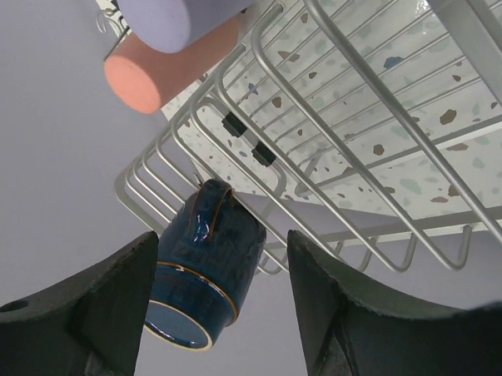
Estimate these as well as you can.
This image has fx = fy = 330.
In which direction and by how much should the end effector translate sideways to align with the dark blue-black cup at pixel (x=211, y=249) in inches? Roughly 0.3 inches left.
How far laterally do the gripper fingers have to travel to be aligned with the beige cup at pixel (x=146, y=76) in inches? 2.7 inches left.
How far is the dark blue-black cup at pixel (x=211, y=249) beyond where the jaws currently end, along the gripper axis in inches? Close to 0.4 inches.
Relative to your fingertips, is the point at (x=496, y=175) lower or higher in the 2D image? In the 2D image, the point at (x=496, y=175) appears higher than the fingertips.
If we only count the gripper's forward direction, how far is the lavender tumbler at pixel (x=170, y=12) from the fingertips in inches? Something like 5.4 inches.
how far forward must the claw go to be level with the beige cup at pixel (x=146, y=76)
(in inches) I'd say 6.4 inches.
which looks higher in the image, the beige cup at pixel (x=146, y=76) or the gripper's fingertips The beige cup at pixel (x=146, y=76) is higher in the image.
